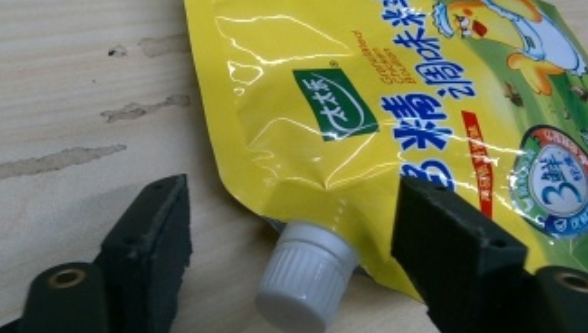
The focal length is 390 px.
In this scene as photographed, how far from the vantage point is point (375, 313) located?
4.98 inches

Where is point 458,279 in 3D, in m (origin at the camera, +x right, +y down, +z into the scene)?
(0.031, 0.022, 0.077)

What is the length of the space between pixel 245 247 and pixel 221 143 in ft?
0.11

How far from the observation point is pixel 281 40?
13.9cm

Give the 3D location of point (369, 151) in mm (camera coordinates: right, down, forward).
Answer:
(24, -5, 129)

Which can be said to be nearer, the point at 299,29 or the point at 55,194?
the point at 55,194

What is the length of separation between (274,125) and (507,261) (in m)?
0.07

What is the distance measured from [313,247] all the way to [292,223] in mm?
10

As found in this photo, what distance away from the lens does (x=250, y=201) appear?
115mm

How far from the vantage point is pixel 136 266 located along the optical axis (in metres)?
0.06

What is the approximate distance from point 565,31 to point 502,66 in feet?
0.21

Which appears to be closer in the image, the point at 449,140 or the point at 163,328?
the point at 163,328

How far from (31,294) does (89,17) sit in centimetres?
11.4

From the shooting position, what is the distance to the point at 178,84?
13.8 cm

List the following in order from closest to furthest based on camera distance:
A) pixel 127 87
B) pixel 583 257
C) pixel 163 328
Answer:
pixel 163 328
pixel 127 87
pixel 583 257

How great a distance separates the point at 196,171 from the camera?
0.13 meters

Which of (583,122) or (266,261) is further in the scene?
(583,122)

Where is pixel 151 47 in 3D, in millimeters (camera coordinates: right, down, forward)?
(-52, -43, 140)

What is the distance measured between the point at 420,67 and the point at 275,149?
0.07 m

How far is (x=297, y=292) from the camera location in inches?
3.82

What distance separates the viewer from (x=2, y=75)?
4.59 inches

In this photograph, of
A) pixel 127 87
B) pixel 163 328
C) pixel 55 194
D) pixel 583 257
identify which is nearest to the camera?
pixel 163 328

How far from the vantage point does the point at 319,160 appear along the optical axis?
0.12 m
